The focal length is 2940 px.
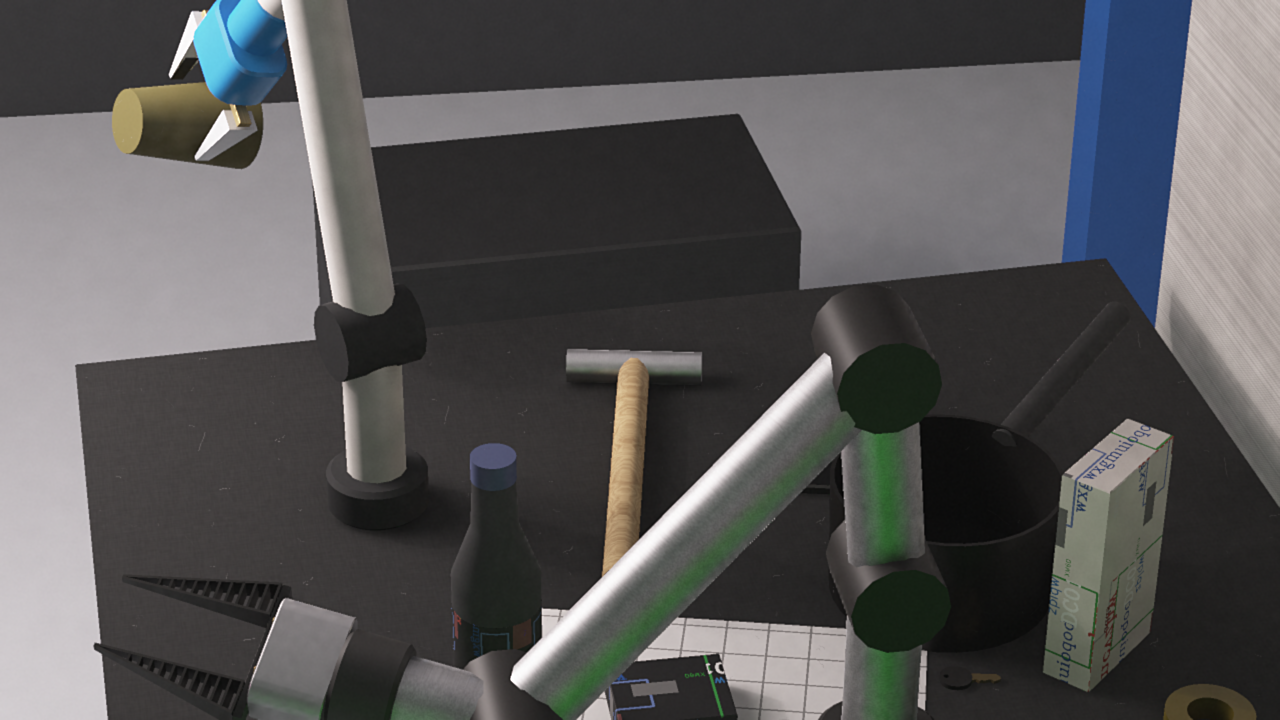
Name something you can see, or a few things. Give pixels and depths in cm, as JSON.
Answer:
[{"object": "hammer", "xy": [629, 426], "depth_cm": 231.1}, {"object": "bottle", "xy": [494, 566], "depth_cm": 192.0}]

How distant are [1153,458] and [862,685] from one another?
269 millimetres

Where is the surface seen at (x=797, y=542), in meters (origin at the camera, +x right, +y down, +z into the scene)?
(0.119, 0.138, 2.222)

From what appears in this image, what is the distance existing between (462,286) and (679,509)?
149.0 centimetres

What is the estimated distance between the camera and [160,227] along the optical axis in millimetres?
4084

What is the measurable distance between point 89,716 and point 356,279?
1179 mm

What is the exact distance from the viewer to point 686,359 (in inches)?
94.36

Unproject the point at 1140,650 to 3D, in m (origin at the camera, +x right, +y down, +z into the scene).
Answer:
(0.359, 0.208, 2.111)

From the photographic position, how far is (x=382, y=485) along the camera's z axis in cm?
222.2

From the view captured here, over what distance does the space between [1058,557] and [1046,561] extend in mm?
74

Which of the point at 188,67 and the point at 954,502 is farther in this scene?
the point at 188,67

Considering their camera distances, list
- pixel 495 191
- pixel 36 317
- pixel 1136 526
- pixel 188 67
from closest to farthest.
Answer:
pixel 1136 526 < pixel 188 67 < pixel 495 191 < pixel 36 317

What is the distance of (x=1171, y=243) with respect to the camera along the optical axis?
259.7cm

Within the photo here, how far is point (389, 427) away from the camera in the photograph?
220.3 centimetres

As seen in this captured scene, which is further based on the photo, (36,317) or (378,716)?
(36,317)

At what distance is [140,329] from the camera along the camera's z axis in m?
3.85

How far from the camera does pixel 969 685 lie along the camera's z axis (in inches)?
81.61

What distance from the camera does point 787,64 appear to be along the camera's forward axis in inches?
176.71
